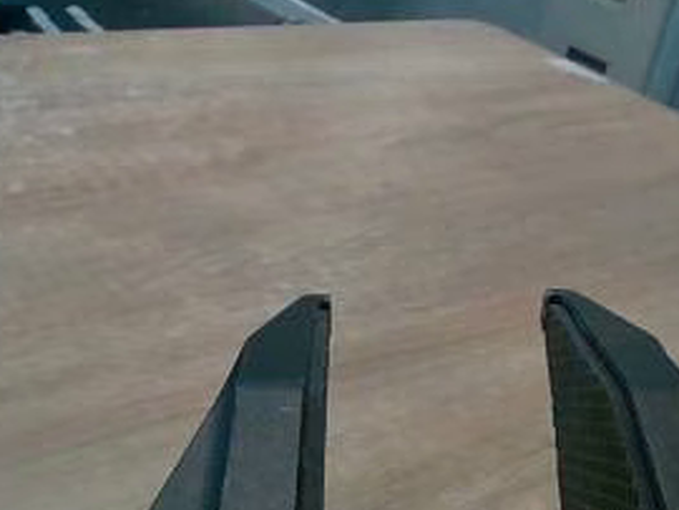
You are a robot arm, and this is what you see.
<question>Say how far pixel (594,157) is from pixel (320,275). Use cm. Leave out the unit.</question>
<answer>28.8</answer>
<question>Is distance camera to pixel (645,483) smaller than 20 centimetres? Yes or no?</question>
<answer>yes</answer>
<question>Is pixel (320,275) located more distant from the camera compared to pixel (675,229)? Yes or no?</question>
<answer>no</answer>
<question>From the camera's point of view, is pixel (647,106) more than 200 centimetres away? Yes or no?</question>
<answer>no</answer>
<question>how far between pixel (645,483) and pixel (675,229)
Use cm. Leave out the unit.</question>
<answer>54.2</answer>
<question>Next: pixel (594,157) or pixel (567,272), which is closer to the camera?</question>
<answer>pixel (567,272)</answer>
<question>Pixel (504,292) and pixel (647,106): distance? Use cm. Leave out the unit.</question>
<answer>38.0</answer>
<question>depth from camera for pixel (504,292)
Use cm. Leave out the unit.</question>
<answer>48.6</answer>
